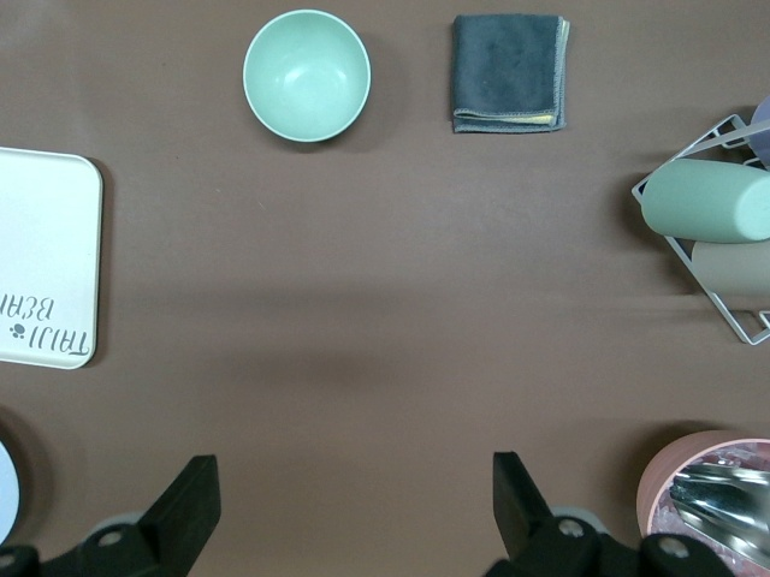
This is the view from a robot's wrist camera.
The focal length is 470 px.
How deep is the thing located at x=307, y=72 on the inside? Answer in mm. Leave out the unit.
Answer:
41
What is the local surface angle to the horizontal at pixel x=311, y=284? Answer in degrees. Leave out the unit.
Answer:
0
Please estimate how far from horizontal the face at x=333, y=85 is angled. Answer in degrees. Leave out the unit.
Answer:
8
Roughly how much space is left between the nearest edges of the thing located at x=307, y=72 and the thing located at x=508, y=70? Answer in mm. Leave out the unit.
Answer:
90
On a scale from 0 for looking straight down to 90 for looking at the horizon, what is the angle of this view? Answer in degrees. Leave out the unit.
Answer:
7
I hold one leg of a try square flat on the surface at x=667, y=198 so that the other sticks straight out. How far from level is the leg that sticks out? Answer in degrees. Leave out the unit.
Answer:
17
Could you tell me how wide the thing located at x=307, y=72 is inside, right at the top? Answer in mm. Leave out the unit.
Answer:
125
